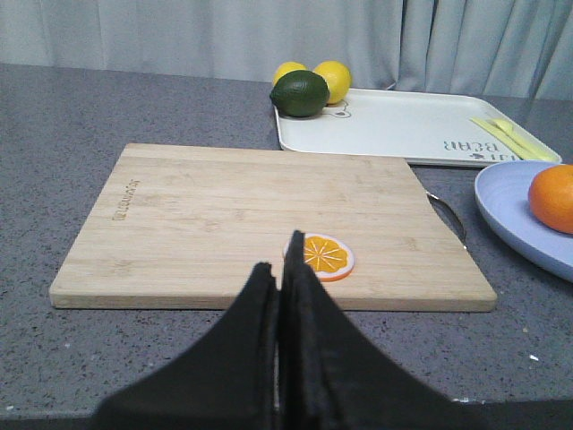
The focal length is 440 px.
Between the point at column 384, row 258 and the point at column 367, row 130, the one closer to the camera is the point at column 384, row 258.
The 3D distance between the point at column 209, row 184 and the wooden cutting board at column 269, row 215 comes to 7.8 cm.
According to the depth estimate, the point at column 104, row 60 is 76.5 cm from the camera.
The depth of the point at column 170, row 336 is 29.9 cm.
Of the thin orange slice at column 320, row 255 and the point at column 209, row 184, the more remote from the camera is the point at column 209, row 184.
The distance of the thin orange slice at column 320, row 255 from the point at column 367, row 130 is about 33.2 cm.
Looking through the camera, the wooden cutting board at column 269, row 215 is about 40.5 cm away.
